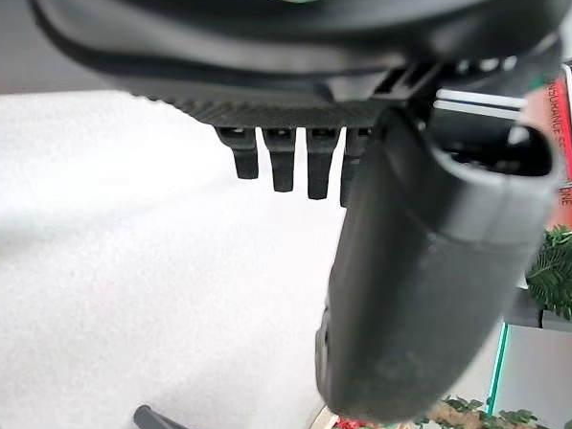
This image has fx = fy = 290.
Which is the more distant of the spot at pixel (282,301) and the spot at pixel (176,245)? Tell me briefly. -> The spot at pixel (282,301) is further.
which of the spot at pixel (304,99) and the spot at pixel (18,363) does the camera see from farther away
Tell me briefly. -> It would be the spot at pixel (18,363).
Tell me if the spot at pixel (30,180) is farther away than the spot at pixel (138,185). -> no
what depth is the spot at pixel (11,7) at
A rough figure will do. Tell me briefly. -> 284 mm from the camera.
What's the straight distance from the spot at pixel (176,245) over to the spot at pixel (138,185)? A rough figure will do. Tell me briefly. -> Roughly 150 mm.
